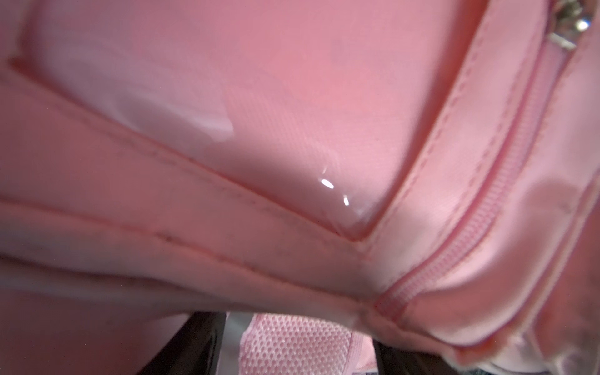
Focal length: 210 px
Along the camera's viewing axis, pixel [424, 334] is 3.9 in out.
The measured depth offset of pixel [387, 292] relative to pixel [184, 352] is 1.7 in.
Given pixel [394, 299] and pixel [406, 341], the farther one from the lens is pixel [394, 299].
